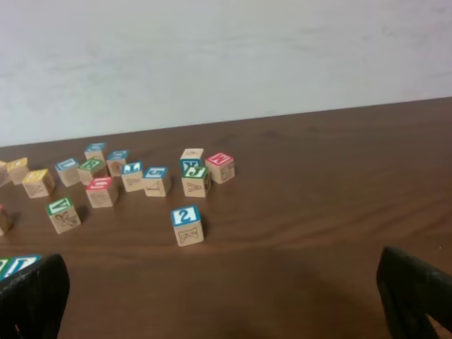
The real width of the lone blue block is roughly 3.0 centimetres.
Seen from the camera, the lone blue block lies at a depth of 32.5 centimetres.
